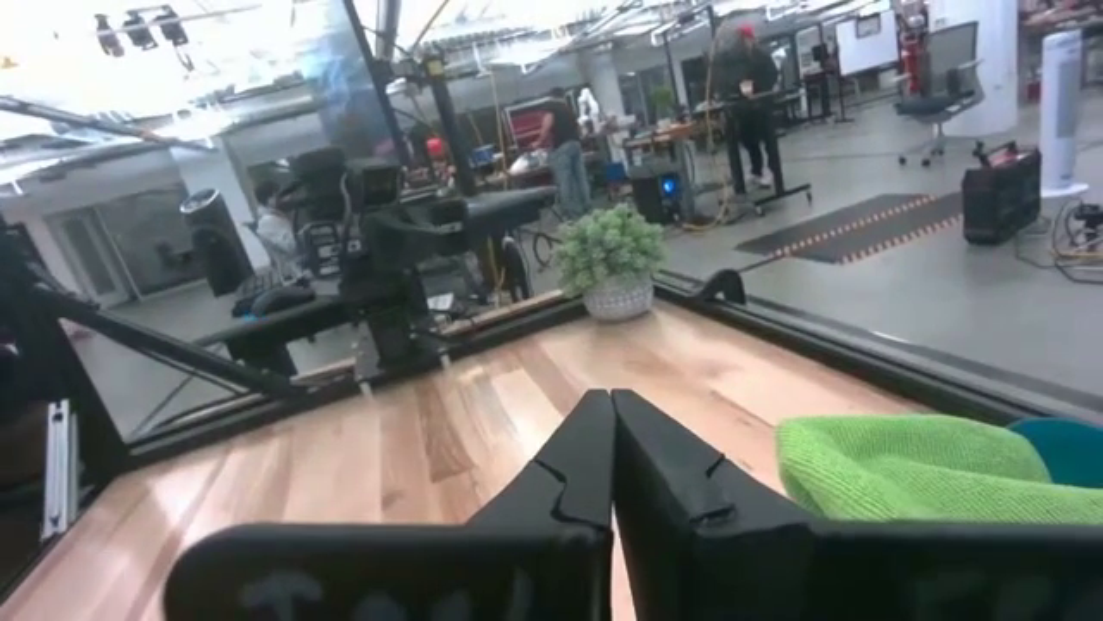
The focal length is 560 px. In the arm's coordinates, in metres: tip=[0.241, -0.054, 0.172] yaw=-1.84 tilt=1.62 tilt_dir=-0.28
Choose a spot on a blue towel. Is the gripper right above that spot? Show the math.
Blue towel: pixel (1065, 440)
Where the gripper would land: below the image
Gap right in the image ≈ 0.202 m
Gap up in the image ≈ 0.123 m
Image right, in the arm's axes = (cos(yaw), sin(yaw)) = (cos(-1.84), sin(-1.84)) = (-0.266, -0.964)
Image up, in the arm's axes = (-sin(yaw), cos(yaw)) = (0.964, -0.266)
Move = gap right * image right + gap up * image up = 0.202 * (-0.266, -0.964) + 0.123 * (0.964, -0.266) = (0.065, -0.227) m
New position = tip + move = (0.241, -0.054) + (0.065, -0.227) = (0.306, -0.281) m
Distance to move = sqrt(0.065^2 + (-0.227)^2) = 0.236 m
Lined up (within 0.02 m)? 0.236 >= 0.02, so no
